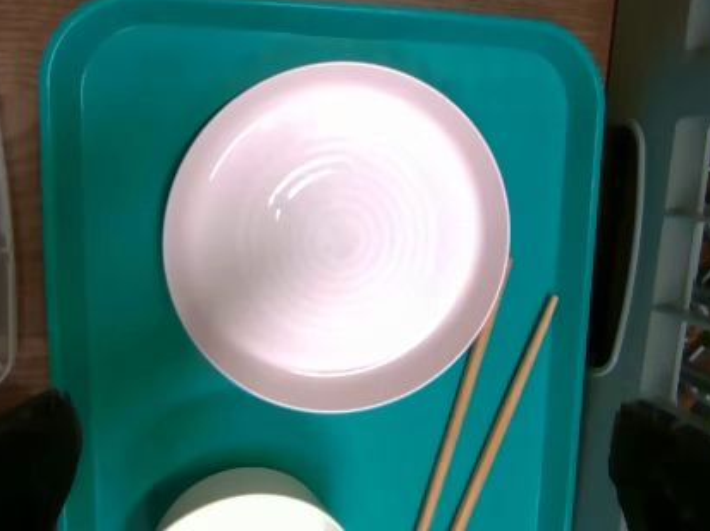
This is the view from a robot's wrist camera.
is the round pale-pink plate at x=336, y=227 thinner than 0.3 m across
Return a boolean.
true
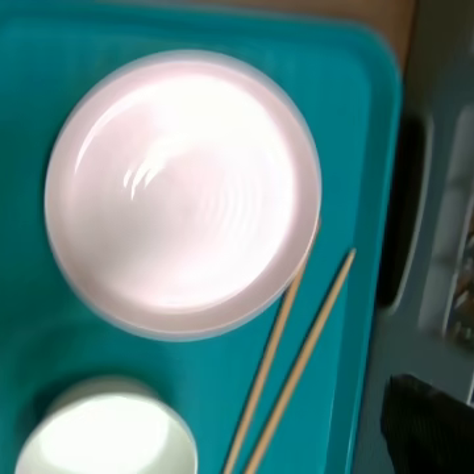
is the bowl at x=183, y=192 thinner than 0.08 m across
Return a boolean.
false
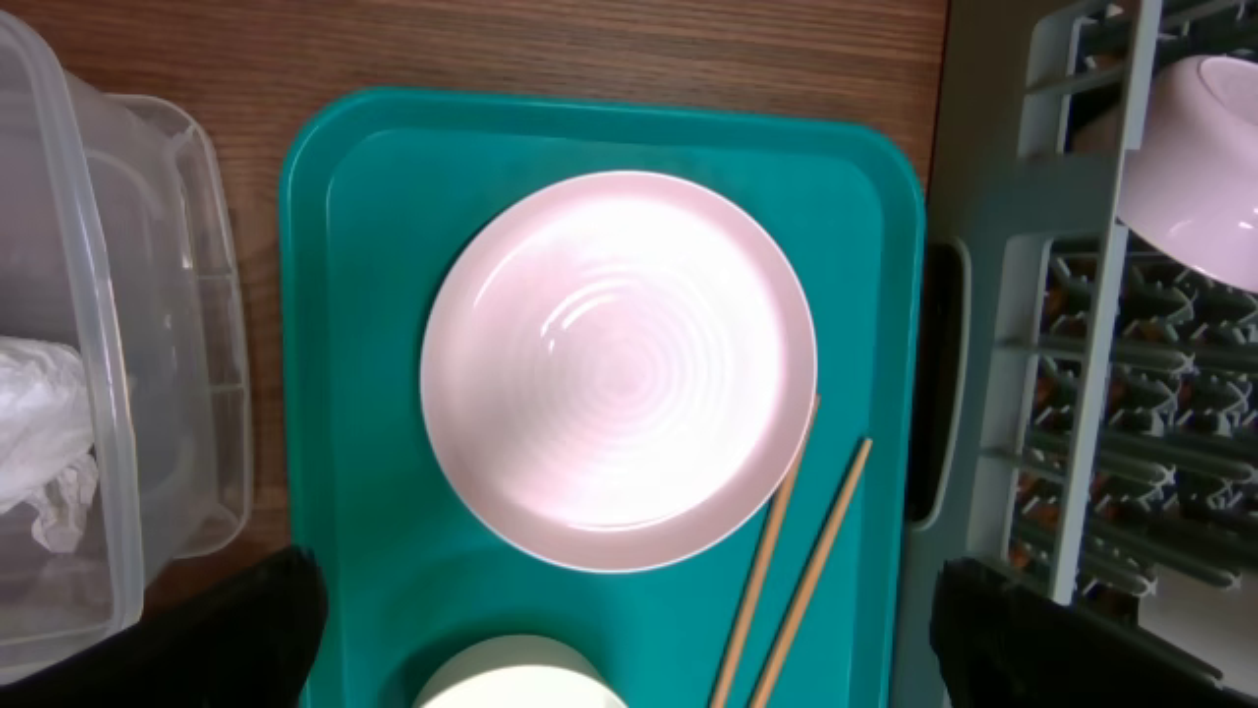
is the pink plate at x=618, y=360 thinner than 0.3 m across
Return a boolean.
true
